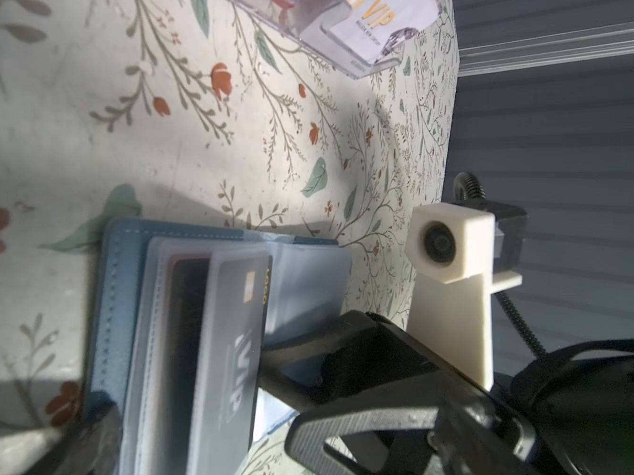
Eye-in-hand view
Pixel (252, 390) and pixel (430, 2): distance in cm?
21.0

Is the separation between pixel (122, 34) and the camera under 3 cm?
no

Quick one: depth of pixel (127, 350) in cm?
8.8

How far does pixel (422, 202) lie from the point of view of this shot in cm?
52.1

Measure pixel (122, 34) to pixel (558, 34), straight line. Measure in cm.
82.2

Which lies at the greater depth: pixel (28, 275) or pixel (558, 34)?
pixel (558, 34)

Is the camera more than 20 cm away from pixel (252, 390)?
no

